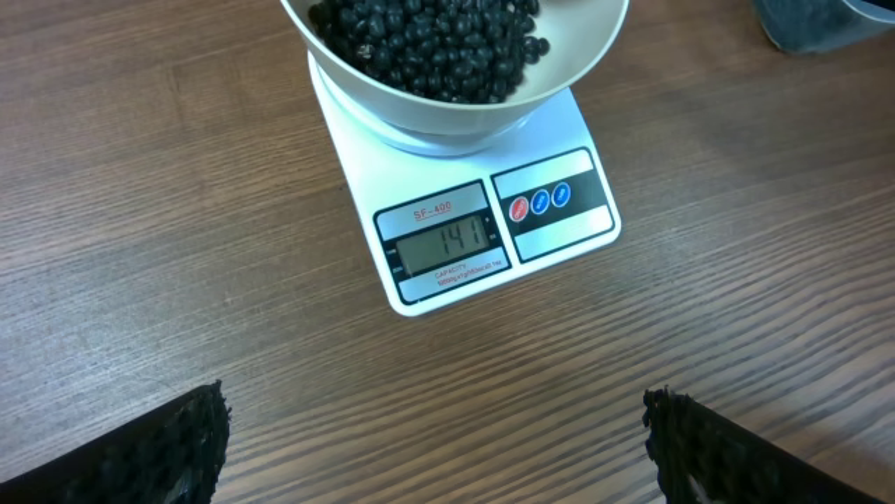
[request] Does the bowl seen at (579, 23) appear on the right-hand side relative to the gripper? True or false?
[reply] true
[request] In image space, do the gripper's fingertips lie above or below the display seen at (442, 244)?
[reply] In the 2D image, the gripper's fingertips are below the display seen at (442, 244).
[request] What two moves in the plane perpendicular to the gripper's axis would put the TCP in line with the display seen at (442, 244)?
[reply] Move 4 mm left and 38 mm down.
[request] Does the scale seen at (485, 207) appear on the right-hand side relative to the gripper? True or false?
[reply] true
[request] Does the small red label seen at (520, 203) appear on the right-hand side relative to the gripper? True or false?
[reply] true
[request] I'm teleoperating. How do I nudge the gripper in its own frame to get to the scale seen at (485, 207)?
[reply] Move the gripper 22 mm right, 22 mm down and 181 mm forward.
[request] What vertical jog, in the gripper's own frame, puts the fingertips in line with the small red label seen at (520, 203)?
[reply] Shift 21 mm down.
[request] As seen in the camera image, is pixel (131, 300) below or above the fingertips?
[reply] In the camera image, pixel (131, 300) is above the fingertips.
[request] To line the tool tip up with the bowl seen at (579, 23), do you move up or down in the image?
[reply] Up, as the camera sees it.
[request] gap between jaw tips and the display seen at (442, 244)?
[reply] Looks like 171 mm.
